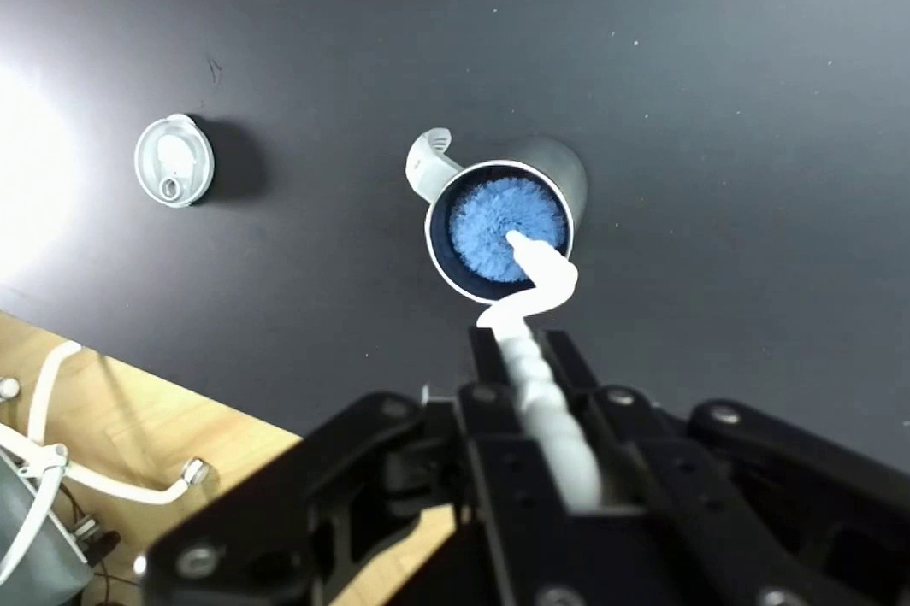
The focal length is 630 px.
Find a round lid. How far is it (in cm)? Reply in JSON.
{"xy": [173, 158], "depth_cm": 65.1}
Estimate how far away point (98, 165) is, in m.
0.695
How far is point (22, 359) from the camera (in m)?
1.767
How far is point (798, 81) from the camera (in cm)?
49.9
